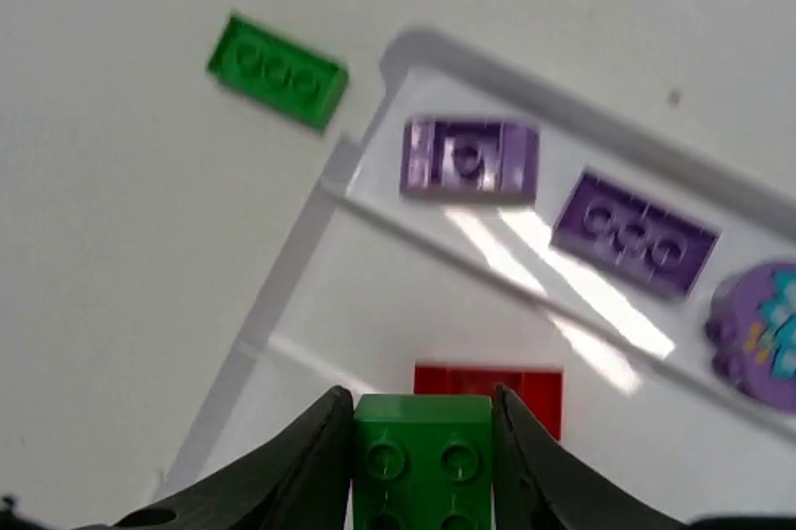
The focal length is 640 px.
Query: how wide would u say the green brick at pixel (253,62) is
Result: Approx. 3.2 centimetres
Query: Check the length of the green brick at pixel (253,62).
Result: Approx. 6.7 centimetres
Query: As seen in the photo, which lies farther from the camera: the green lego at pixel (423,461) or the green brick at pixel (253,62)?
Result: The green brick
Query: How far is the small red lego at pixel (539,386) from me, looking through this camera?
Result: Approx. 25.7 centimetres
